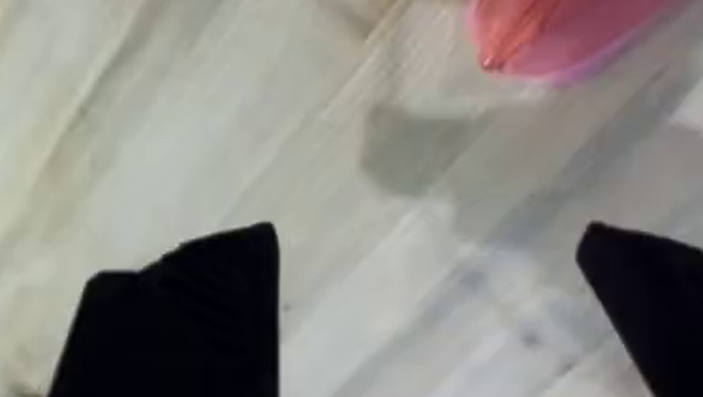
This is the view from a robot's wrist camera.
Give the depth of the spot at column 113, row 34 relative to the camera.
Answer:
approximately 47.2 centimeters
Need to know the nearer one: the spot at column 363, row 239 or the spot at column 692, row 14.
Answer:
the spot at column 692, row 14
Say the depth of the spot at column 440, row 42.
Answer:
approximately 41.8 centimeters
